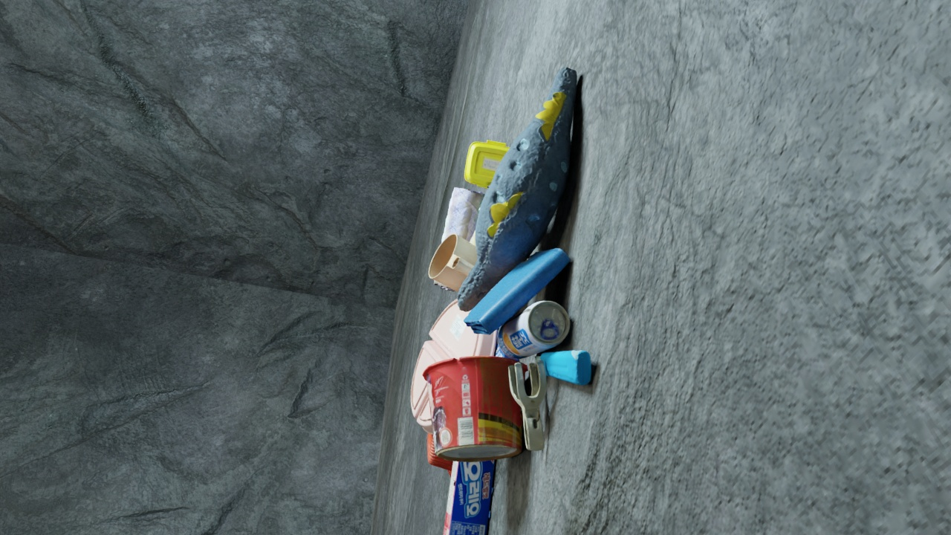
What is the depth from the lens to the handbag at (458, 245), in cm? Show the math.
Edge pixels: (475, 191), (444, 289)
Physical size across the line of sight ≈ 19.6 cm
Size in pixels = √((475 - 444)² + (289 - 191)²) = 103 px
Focal length ≈ 680 px
Depth = focal length × physical size / size in pixels = 680 × 19.6 / 103 = 129.4 cm
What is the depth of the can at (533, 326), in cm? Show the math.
Edge pixels: (495, 353), (570, 320)
Physical size across the line of sight ≈ 9.6 cm
Size in pixels = √((570 - 495)² + (353 - 320)²) = 82 px
Depth = focal length × physical size / size in pixels = 680 × 9.6 / 82 = 79.6 cm
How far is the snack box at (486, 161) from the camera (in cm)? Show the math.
Edge pixels: (494, 140), (471, 184)
Physical size across the line of sight ≈ 8.6 cm
Size in pixels = √((494 - 471)² + (184 - 140)²) = 50 px
Depth = focal length × physical size / size in pixels = 680 × 8.6 / 50 = 117.0 cm
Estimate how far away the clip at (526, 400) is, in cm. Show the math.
Edge pixels: (526, 358), (532, 451)
Physical size across the line of sight ≈ 10.8 cm
Size in pixels = √((532 - 526)² + (451 - 358)²) = 93 px
Depth = focal length × physical size / size in pixels = 680 × 10.8 / 93 = 79.0 cm
